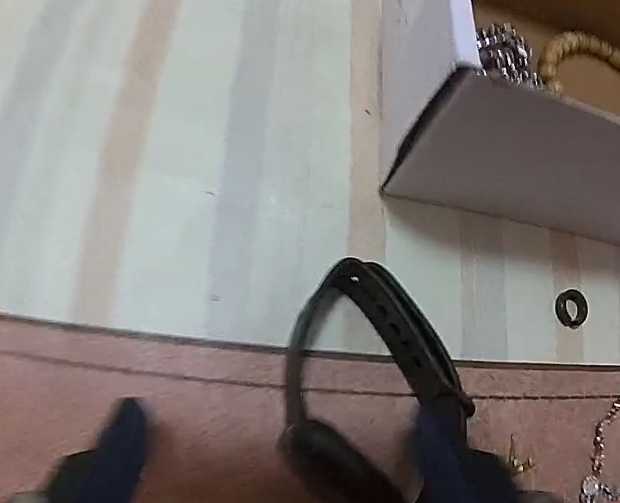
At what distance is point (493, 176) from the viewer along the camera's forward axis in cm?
14.6

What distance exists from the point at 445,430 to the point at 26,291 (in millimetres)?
126

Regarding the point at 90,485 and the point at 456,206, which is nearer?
the point at 90,485

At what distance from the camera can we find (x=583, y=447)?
6.03 inches

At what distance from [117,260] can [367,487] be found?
98 mm

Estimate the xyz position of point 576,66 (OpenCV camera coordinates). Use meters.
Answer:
(0.131, -0.091, 0.208)

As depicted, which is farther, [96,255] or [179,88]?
[179,88]

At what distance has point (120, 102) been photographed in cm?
16.3

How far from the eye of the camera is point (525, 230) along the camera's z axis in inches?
6.89

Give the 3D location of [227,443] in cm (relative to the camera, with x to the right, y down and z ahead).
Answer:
(-2.3, 5.5, 13.5)

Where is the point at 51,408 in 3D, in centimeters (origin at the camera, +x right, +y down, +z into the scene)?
(-7.6, 4.6, 12.9)

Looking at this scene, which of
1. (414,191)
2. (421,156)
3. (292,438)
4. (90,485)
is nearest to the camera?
(90,485)

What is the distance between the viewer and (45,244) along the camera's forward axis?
14.4cm

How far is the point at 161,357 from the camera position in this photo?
0.459 feet

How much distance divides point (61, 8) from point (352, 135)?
0.433 feet

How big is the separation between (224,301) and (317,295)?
0.092 ft

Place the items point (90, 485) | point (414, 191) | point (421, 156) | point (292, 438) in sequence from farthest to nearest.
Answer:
point (414, 191) > point (421, 156) > point (292, 438) > point (90, 485)

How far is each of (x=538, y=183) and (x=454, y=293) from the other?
46 millimetres

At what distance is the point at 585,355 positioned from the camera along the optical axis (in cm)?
16.4

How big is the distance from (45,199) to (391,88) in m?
0.12

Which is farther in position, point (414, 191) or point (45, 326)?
point (414, 191)

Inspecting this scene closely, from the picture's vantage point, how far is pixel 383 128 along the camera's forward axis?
17.1 centimetres

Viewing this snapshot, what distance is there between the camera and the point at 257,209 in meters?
0.16
